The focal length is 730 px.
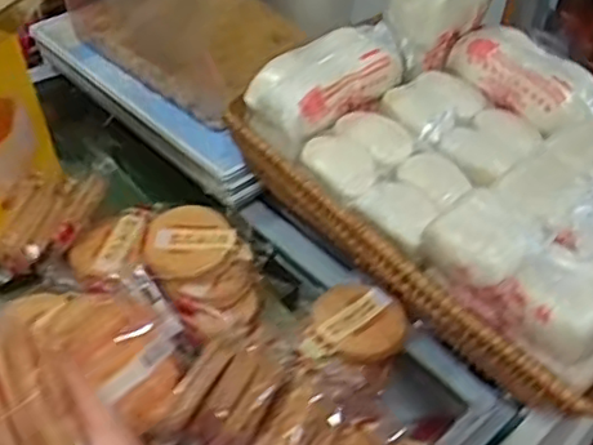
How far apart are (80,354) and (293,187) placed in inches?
8.92

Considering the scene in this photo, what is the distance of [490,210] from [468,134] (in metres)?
0.13

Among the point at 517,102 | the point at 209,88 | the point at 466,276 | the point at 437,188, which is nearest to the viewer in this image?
the point at 466,276

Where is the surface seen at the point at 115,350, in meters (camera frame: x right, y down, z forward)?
(-0.143, 0.101, 0.590)

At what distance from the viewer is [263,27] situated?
92.5 cm

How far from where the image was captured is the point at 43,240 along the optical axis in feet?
2.16

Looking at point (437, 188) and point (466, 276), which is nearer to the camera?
point (466, 276)

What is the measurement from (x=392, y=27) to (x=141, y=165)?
353 mm

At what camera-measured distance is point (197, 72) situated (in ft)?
2.69

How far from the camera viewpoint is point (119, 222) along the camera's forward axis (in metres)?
0.71

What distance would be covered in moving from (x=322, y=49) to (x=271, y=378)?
0.33 m

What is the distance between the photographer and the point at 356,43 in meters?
0.72

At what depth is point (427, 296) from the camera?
58.6cm

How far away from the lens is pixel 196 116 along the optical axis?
32.20 inches

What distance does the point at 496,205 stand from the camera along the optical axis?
0.58 m

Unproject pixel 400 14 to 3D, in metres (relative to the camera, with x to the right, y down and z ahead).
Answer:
(0.108, -0.215, 0.762)

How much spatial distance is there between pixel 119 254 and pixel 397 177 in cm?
26.1

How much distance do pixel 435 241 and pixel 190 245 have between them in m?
0.22

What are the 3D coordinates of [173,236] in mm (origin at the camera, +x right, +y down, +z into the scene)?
(-111, 13, 674)

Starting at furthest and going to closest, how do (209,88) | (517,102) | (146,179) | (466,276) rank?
(146,179)
(209,88)
(517,102)
(466,276)

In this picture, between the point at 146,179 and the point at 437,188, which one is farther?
the point at 146,179

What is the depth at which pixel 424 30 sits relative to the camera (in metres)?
0.76
